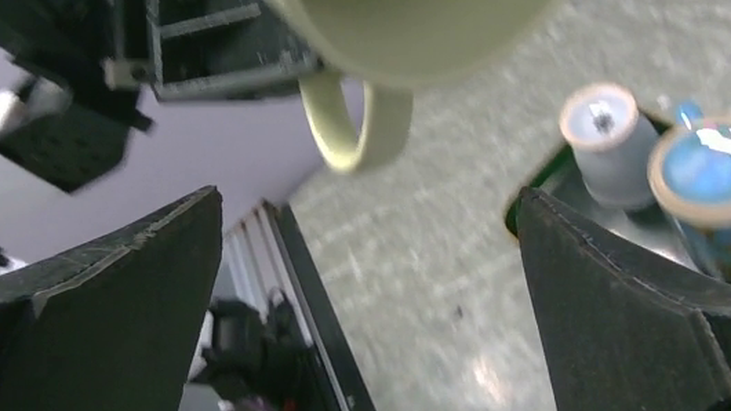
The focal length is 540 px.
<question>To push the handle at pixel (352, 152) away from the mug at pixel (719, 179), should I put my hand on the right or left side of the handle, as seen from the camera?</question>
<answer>Right.</answer>
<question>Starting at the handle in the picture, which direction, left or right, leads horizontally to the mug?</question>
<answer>Right.</answer>
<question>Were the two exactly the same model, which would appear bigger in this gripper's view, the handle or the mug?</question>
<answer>The handle.</answer>
